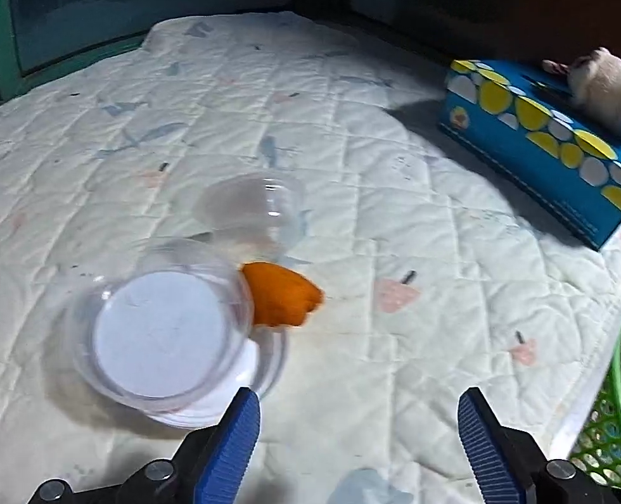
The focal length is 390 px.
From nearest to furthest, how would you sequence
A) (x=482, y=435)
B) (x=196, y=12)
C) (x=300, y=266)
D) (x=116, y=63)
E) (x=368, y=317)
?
1. (x=482, y=435)
2. (x=368, y=317)
3. (x=300, y=266)
4. (x=116, y=63)
5. (x=196, y=12)

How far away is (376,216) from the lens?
0.947 ft

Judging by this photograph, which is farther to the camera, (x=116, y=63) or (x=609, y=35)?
(x=116, y=63)

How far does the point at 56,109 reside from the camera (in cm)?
38.4

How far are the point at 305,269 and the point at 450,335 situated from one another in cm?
9.9

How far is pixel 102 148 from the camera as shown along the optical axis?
32.7 cm

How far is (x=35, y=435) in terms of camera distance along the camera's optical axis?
0.154m

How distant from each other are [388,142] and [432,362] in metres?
0.232

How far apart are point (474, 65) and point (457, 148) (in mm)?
92

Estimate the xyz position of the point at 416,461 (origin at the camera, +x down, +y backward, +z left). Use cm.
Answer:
(10.3, -16.7, -5.0)

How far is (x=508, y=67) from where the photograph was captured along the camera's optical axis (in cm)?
36.2

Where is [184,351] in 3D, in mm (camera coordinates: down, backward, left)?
(47, -180, 62)

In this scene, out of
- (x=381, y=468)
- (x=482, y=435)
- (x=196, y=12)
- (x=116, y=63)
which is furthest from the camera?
(x=196, y=12)

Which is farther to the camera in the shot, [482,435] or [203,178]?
[203,178]

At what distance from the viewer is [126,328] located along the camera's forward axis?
182 mm

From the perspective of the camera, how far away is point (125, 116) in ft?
1.217

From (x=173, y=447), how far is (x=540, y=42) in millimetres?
543

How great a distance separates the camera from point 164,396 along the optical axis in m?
0.163

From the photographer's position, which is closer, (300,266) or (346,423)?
(346,423)

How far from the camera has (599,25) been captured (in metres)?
0.304

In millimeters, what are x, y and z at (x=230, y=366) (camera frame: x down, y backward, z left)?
(56, -186, 40)

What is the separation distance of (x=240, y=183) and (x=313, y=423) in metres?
0.134
